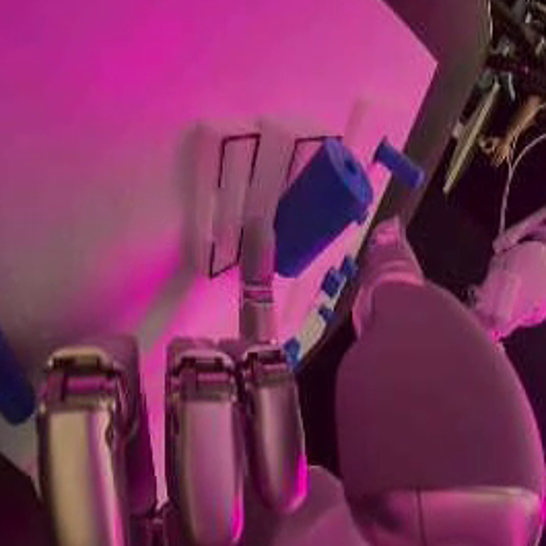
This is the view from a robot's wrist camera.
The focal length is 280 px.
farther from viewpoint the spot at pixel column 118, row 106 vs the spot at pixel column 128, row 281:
spot at pixel column 128, row 281
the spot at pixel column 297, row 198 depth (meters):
0.121
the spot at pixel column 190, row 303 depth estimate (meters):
0.143
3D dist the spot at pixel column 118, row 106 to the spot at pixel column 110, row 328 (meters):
0.072
